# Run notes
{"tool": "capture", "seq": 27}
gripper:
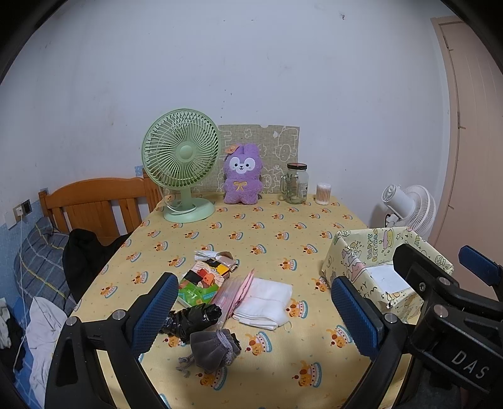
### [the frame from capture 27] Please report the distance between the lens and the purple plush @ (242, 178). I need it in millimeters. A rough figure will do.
About 658 mm

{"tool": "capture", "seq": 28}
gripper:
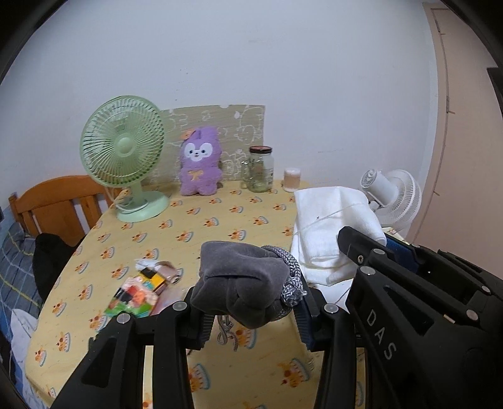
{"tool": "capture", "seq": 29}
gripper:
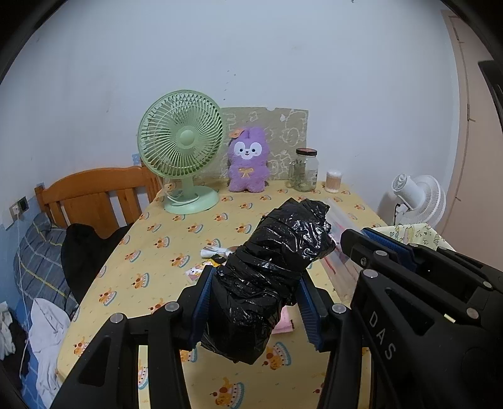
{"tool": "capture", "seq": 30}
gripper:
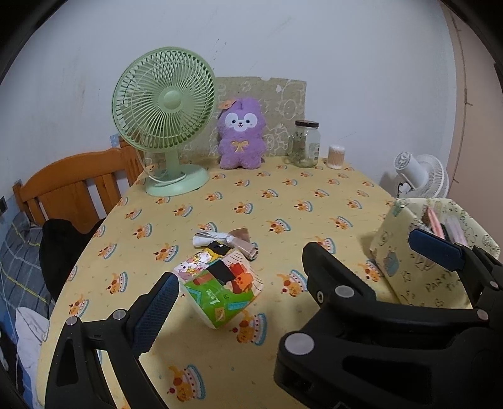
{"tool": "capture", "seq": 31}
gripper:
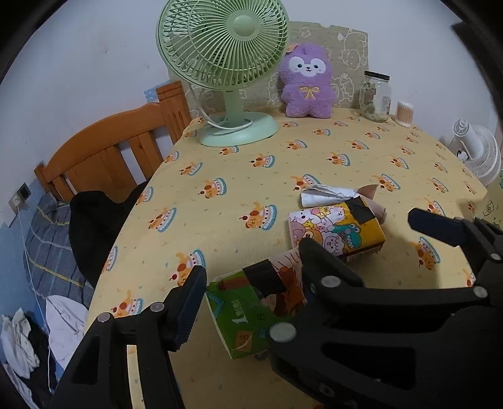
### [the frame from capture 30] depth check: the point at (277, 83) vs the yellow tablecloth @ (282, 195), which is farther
The point at (277, 83)

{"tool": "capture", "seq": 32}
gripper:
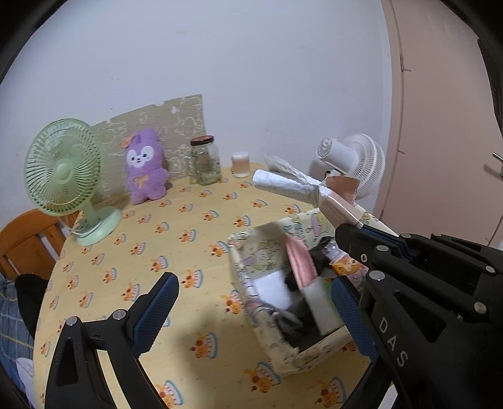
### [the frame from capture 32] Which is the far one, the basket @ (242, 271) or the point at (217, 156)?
The point at (217, 156)

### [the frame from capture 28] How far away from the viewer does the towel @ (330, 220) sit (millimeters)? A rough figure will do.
About 140 mm

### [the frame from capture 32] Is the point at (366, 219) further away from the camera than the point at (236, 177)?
No

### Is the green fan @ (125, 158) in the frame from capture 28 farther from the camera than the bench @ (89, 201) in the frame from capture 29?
No

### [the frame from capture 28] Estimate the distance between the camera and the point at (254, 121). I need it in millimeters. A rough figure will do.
About 614 mm

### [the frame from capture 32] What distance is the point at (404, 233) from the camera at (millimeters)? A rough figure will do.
About 985 mm

